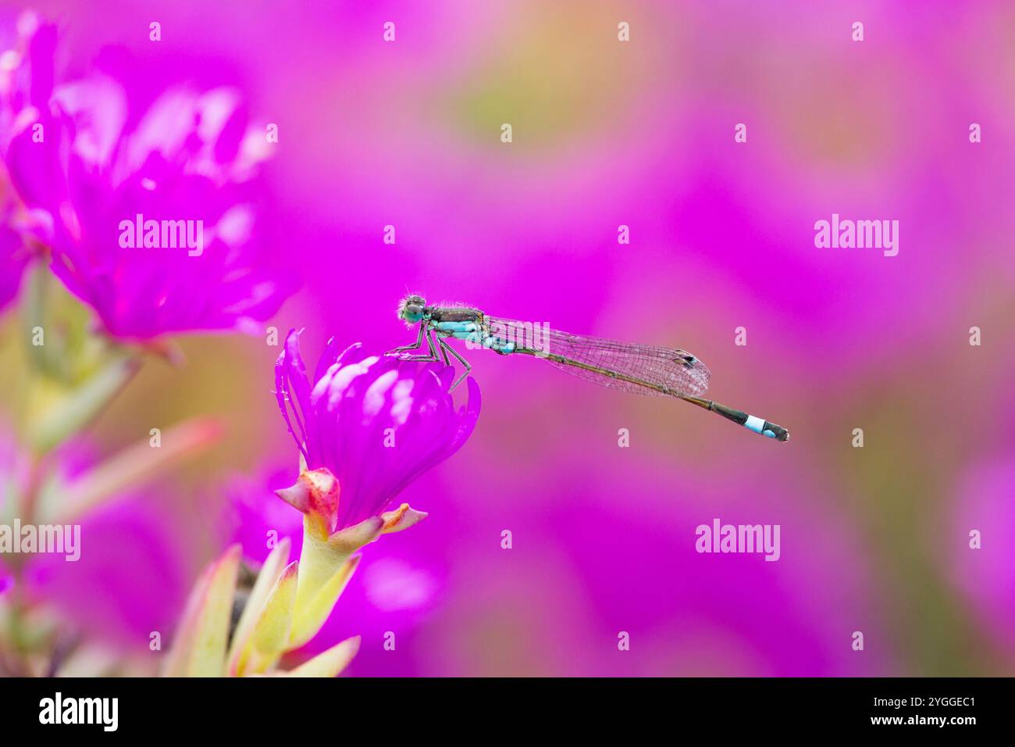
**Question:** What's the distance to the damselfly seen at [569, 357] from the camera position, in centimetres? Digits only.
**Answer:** 10.4

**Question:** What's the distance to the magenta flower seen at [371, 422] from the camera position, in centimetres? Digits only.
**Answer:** 8.6

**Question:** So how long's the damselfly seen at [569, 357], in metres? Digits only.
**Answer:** 0.033

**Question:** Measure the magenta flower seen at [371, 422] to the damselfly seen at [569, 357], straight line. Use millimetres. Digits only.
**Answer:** 24

